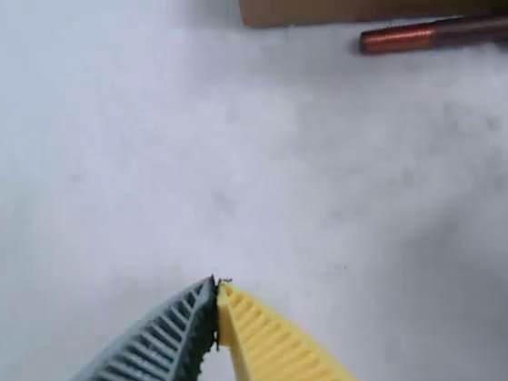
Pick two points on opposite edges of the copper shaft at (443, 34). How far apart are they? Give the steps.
Physical span ~ 1.4 cm
Endpoints: (442, 19), (445, 47)
Apparent span = sqrt((445 - 442)**2 + (47 - 19)**2) = 28 px
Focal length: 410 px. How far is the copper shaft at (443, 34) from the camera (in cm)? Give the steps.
Distance = focal length * physical span / apparent span = 410 * 1.4 / 28 = 20.5 cm
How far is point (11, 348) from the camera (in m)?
0.213
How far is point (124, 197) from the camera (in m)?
0.229
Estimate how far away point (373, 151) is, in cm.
21.3
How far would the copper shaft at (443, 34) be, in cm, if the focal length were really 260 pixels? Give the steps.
Distance = focal length * physical span / apparent span = 260 * 1.4 / 28 = 13.0 cm
